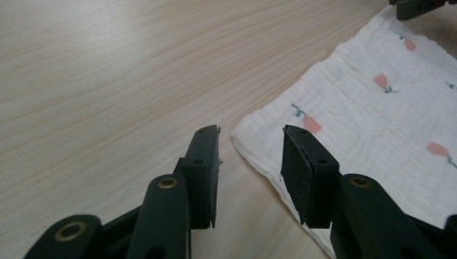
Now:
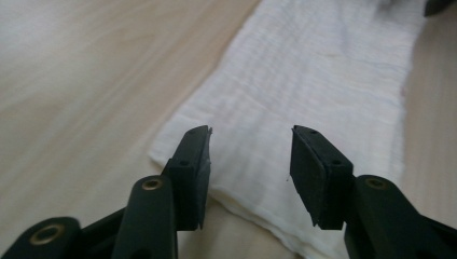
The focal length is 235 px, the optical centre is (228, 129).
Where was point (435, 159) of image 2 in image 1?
out of view
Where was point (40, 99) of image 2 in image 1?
[248, 181]
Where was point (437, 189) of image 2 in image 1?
out of view
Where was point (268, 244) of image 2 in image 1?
out of view
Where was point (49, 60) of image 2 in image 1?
[250, 137]
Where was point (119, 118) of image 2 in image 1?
hidden
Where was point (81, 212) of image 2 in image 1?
out of view
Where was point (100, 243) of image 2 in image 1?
on the gripper
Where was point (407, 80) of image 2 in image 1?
out of view
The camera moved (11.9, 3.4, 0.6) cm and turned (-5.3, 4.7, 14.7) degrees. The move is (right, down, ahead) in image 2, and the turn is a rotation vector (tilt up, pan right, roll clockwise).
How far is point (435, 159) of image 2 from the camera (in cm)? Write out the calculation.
Match in image 1: out of view, so can't triangulate
Depth by eye ≈ 16.5 cm
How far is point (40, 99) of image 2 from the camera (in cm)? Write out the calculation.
Match in image 1: (248, 181)
Lens distortion: small
Corrected for the turn = (248, 181) rotated by (5.3, -4.7, -14.7) degrees = (238, 154)
Shift in x = 238 − 40 = 198 px
Pixels from centre = 238 − 228 = 10 px
Depth = (focal length × move right − pixels from centre × move ahead) / shift = (235 × 11.9 − 10 × 0.6) / 198 = (2796.5 − 6) / 198 = 2790.5 / 198 = 14.1 cm
